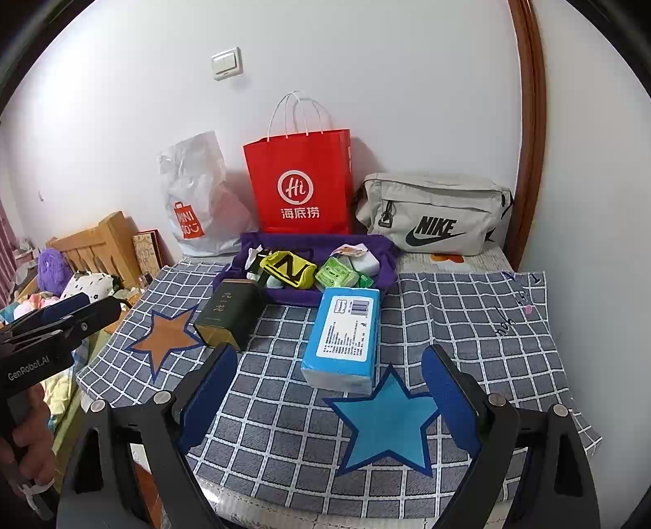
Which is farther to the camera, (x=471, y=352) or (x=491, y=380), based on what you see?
(x=471, y=352)

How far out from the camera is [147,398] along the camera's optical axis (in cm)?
30.5

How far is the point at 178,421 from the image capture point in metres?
0.059

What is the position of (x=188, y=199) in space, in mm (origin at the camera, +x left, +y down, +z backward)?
(326, -158, -526)

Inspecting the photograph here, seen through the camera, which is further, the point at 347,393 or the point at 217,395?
the point at 347,393

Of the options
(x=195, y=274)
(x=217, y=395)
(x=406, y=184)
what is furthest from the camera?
(x=195, y=274)

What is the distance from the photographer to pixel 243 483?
0.208m

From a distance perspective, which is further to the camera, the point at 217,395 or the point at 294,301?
the point at 294,301

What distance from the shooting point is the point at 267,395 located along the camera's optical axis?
0.320m

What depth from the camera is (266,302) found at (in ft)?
1.555

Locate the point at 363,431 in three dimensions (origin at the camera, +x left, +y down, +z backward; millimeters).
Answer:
(-47, 206, -262)

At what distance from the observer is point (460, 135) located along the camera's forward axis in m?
0.521

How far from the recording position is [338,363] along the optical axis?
0.966 feet

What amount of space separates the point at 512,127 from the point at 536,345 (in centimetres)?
55.0

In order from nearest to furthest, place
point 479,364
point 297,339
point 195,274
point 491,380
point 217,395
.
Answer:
point 217,395, point 491,380, point 479,364, point 297,339, point 195,274

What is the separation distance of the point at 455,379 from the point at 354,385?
247 mm

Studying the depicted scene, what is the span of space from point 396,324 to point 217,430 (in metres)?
0.329

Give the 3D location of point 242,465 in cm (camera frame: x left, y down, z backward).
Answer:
(10.6, 25.0, -22.9)

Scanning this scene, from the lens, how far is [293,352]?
381 millimetres

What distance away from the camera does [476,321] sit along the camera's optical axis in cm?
38.0

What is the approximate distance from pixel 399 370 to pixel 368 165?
0.504m

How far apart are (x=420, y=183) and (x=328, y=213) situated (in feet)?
0.731

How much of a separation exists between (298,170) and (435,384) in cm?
52.9
